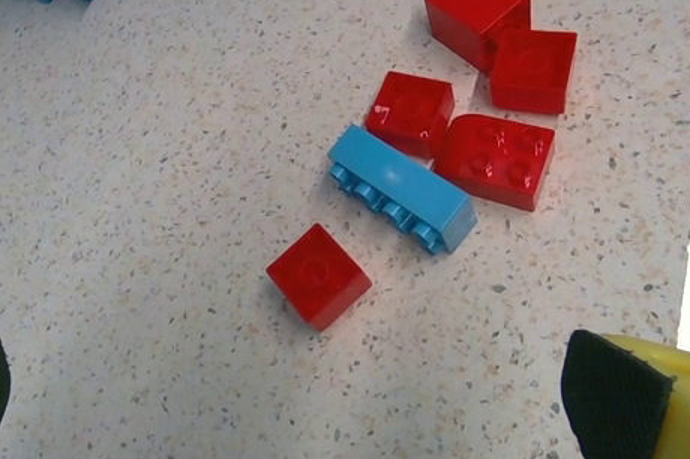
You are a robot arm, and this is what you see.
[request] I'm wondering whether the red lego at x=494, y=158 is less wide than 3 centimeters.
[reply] Nope
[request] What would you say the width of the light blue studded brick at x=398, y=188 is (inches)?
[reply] 1.0 inches
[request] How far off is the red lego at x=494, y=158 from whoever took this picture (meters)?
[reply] 0.248 meters
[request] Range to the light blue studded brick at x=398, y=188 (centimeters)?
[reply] 24.4 centimeters
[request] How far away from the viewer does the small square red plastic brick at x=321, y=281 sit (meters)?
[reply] 0.246 meters
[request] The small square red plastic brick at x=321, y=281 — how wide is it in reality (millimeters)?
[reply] 36 millimeters
